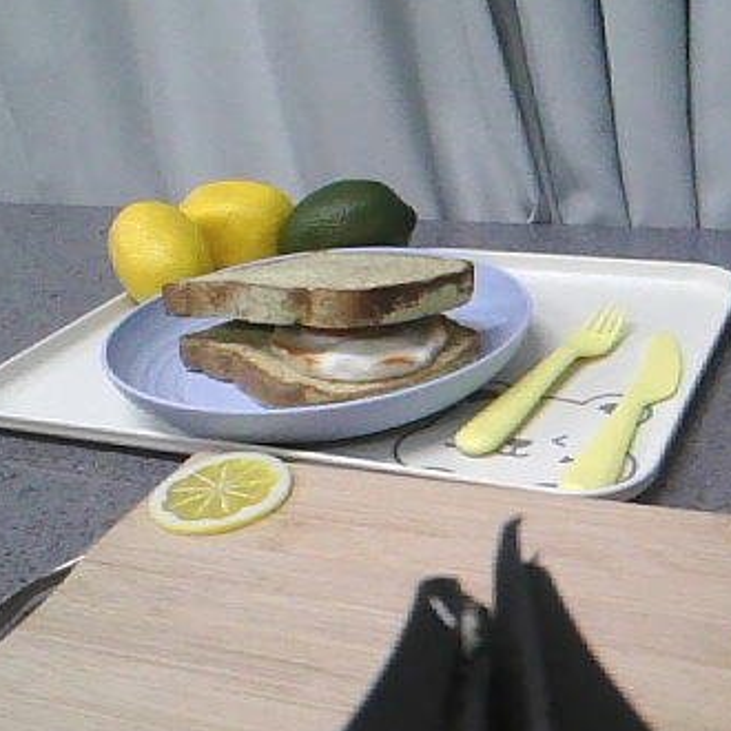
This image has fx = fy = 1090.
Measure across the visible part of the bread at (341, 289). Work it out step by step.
Physical span ≈ 16.2 cm
Opposite edges: (165, 289), (472, 289)
Span in pixels = 472 - 165 = 307 px
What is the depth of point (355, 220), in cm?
67.6
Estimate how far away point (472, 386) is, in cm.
52.1
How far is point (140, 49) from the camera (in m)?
0.866
